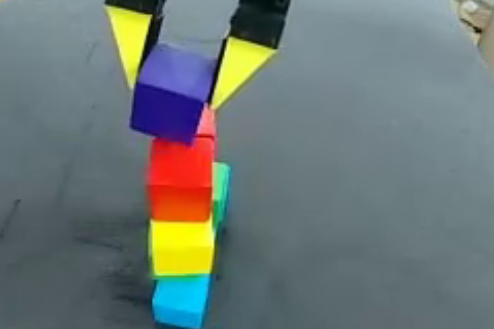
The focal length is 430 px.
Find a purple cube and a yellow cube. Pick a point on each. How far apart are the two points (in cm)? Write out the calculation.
Purple cube: pixel (175, 79), depth ~ 18.1 cm
Yellow cube: pixel (180, 243), depth ~ 21.4 cm
Difference in the image plane ~ 7.4 cm
Depth difference = 21.4 - 18.1 = 3.3 cm
Distance = sqrt(difference in the image plane**2 + depth difference**2) = sqrt(7.4**2 + 3.3**2) = 8.1 cm
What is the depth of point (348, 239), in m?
0.32
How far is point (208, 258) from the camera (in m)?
0.22
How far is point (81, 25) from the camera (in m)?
0.48
